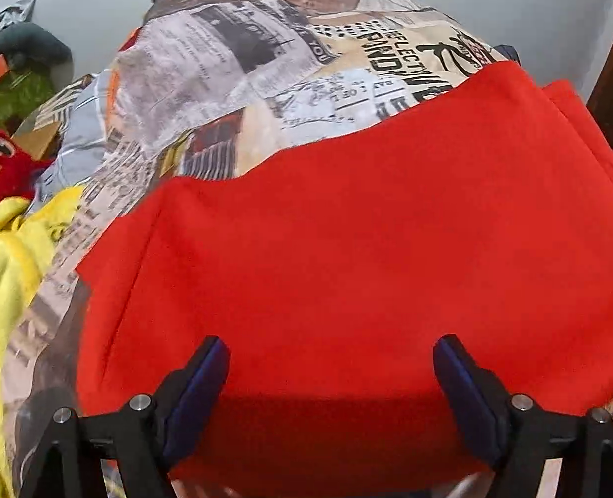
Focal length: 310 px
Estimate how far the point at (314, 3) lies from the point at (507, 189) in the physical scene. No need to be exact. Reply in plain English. Going straight from the point at (507, 189) to the point at (314, 3) covers 54 cm.
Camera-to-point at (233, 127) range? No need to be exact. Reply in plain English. The z-distance from the camera to the point at (233, 127) is 28 cm.
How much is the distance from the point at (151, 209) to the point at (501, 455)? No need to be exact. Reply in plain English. The point at (501, 455) lies at a distance from the point at (151, 209) of about 21 cm.
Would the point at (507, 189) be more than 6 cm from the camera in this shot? yes
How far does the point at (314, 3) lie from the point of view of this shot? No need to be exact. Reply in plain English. The camera is separated from the point at (314, 3) by 44 cm.
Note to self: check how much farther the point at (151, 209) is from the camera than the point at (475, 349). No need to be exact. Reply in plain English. The depth of the point at (151, 209) minus the depth of the point at (475, 349) comes out to 8 cm.
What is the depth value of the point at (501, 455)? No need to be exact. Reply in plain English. The photo places the point at (501, 455) at a depth of 5 cm.
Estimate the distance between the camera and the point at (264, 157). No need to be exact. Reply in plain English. The depth of the point at (264, 157) is 26 cm.
